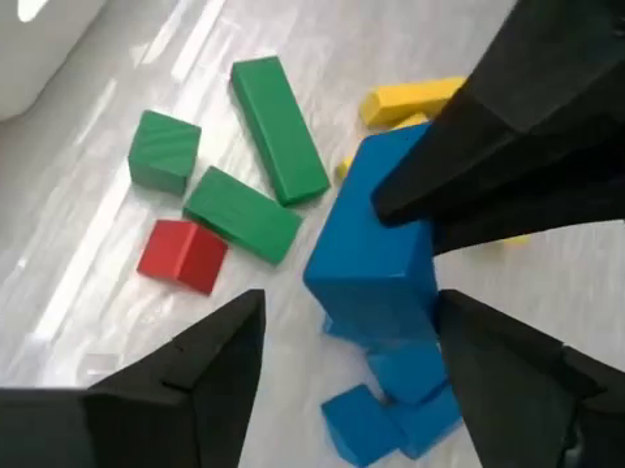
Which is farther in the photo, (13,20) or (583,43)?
(13,20)

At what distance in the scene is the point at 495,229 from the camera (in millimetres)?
106

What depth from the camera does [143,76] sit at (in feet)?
0.788

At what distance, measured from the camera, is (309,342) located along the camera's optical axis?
0.238 m

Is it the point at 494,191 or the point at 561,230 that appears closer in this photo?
the point at 494,191

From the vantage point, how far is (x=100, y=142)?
224 mm

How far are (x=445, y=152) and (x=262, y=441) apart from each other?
0.608 feet

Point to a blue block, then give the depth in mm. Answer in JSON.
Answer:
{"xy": [380, 260], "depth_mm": 95}

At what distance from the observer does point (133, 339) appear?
0.685ft

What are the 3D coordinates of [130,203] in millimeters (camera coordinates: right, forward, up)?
(-98, 223, 16)

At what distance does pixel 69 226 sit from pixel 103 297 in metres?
0.040

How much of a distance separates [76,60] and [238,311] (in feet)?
0.701

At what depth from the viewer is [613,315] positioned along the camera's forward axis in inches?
12.57

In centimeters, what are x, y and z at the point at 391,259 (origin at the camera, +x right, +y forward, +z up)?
(1.7, 9.5, -0.6)

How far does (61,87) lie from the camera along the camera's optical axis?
0.734ft

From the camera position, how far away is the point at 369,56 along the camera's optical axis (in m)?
0.296

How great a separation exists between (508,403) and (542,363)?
11 mm

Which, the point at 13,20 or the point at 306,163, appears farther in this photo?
the point at 306,163
